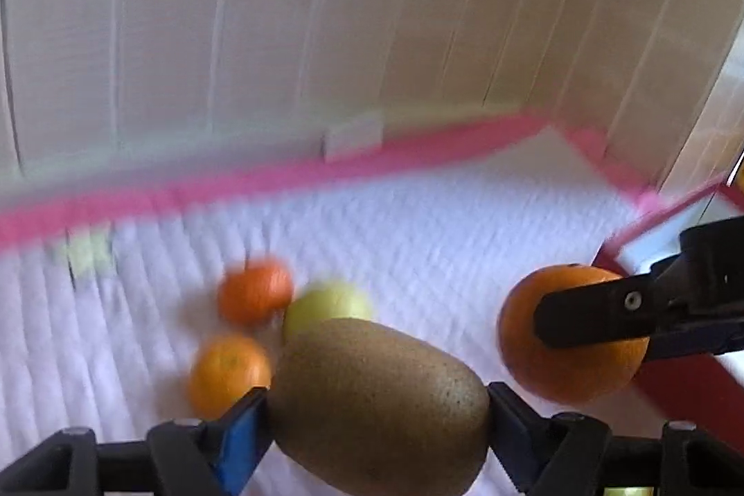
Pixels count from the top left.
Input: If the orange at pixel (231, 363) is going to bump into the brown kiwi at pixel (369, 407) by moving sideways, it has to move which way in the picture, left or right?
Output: right
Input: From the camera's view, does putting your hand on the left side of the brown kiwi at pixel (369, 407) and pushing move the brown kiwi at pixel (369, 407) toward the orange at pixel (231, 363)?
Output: no
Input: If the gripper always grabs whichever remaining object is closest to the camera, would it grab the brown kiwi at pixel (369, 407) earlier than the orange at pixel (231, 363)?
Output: yes
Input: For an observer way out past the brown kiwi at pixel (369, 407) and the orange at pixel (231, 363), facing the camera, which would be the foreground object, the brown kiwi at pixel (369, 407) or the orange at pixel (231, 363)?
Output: the orange
